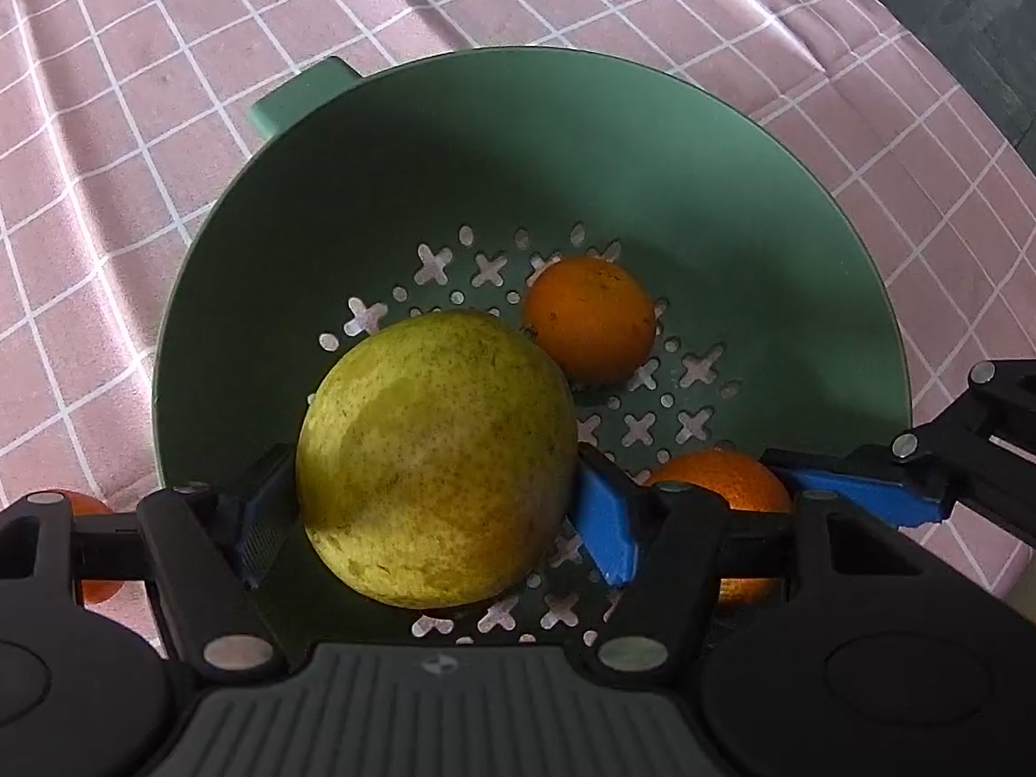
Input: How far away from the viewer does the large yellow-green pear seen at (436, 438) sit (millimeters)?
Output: 115 mm
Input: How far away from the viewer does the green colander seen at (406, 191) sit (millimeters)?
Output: 213 mm
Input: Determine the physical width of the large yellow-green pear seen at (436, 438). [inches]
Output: 2 in
